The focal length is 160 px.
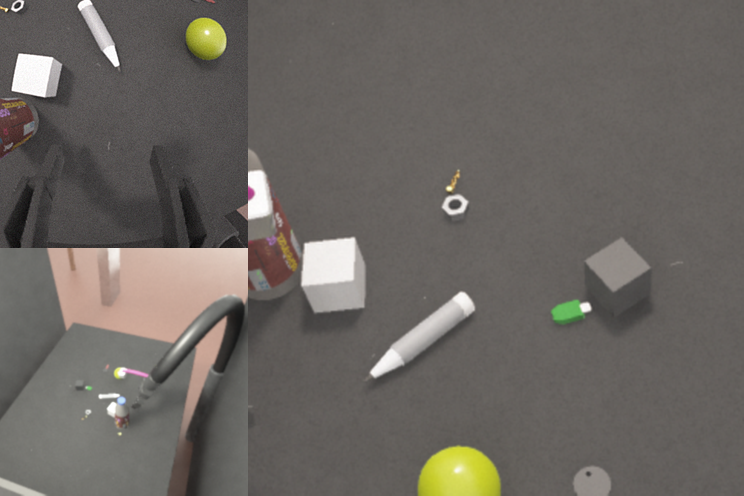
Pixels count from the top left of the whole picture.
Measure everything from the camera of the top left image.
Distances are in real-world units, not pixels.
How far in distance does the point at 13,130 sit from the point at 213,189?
0.330 meters

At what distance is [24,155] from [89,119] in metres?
0.111

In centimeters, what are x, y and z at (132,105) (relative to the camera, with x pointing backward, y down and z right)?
(-19.8, -2.3, 1.1)

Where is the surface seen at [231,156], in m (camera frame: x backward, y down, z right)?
(-0.246, 0.063, 0.203)

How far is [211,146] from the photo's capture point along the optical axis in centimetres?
23.2

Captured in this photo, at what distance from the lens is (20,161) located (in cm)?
19.0

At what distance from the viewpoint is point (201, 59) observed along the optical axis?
201 mm

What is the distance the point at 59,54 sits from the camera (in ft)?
0.561

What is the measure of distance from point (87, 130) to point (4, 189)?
0.612 ft

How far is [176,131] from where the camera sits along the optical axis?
8.47 inches

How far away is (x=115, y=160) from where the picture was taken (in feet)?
0.688

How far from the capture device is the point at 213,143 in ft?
0.758

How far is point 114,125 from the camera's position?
200mm

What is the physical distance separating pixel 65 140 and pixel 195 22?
0.738 ft
